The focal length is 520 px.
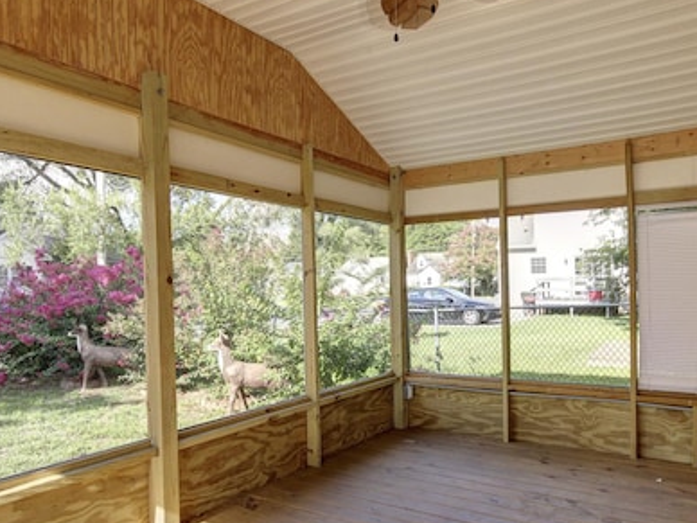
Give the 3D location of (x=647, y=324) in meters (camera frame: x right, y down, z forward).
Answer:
(2.37, 0.50, 3.89)

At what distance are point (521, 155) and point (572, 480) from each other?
2.64 meters

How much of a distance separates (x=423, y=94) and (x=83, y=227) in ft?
8.23

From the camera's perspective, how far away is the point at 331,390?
436cm

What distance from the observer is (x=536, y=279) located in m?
4.48

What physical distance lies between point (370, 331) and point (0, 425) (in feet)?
9.89

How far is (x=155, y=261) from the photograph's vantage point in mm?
3041

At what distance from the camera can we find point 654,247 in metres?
3.87

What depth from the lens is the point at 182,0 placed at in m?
3.24

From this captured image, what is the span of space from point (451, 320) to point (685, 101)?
2.65 metres

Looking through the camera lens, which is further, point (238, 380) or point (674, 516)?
point (238, 380)

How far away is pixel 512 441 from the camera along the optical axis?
14.5 ft

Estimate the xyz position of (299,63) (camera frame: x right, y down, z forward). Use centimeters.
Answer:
(-35, -147, 402)

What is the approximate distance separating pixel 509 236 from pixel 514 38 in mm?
1787

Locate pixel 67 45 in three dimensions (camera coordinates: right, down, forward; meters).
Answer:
(-1.34, -1.04, 2.74)

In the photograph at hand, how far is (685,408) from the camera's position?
3.69m

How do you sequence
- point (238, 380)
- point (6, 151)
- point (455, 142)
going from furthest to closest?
point (455, 142) > point (238, 380) > point (6, 151)

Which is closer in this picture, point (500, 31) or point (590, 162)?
point (500, 31)

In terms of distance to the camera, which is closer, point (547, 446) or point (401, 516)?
point (401, 516)

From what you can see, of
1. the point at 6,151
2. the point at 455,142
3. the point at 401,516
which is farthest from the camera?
the point at 455,142

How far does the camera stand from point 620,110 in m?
3.69

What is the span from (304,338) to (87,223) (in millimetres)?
1764

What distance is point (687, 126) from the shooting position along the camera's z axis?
3.68 meters
